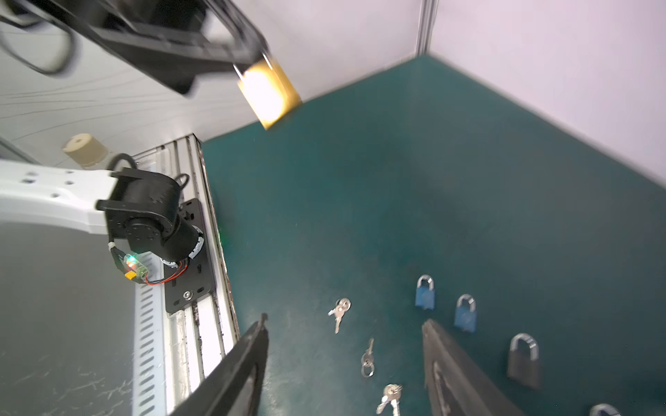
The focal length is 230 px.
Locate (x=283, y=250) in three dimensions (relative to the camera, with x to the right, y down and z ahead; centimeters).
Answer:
(-10.3, 7.9, 39.4)

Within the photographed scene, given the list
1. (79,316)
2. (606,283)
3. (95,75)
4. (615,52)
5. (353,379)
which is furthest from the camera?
(95,75)

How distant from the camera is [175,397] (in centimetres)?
29.0

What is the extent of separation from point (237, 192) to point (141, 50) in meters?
0.380

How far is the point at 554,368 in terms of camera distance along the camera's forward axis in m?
0.276

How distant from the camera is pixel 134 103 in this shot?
19.92 inches

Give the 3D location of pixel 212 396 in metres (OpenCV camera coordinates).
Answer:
(-0.033, 0.045, 0.058)

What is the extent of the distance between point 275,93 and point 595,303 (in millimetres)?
452

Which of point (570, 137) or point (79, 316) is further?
point (570, 137)

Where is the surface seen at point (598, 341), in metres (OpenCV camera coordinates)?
(0.311, 0.164, 0.287)

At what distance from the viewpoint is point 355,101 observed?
2.038ft

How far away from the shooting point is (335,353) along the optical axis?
0.304 meters

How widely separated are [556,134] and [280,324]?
0.629 metres

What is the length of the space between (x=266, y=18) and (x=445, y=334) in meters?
0.641

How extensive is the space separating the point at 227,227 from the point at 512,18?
72.7 centimetres

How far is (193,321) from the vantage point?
1.123ft

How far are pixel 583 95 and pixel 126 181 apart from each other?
788mm

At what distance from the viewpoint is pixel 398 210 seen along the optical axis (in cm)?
41.8

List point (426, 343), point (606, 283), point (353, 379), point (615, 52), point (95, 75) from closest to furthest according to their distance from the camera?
point (426, 343) → point (353, 379) → point (606, 283) → point (615, 52) → point (95, 75)

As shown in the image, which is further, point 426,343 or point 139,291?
point 139,291

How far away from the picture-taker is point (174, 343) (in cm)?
32.5

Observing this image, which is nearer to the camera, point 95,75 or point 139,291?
point 139,291

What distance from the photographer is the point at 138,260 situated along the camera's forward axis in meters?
0.400
